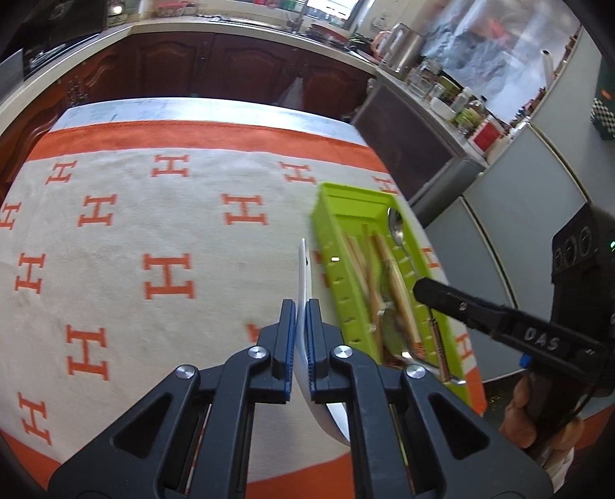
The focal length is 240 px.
Pixel (211, 138) has a depth from the camera of 0.304m.
Pixel (301, 80) has a depth from the camera of 0.842m.
Pixel (406, 225) has a depth from the camera of 0.277m.
Pixel (235, 235) has a depth from the camera of 0.233m.
Pixel (448, 125) has a depth from the camera of 0.658m.
Pixel (206, 175) has a depth from the camera of 0.262m.
In camera coordinates, pixel (353, 65) has a depth of 0.816m.
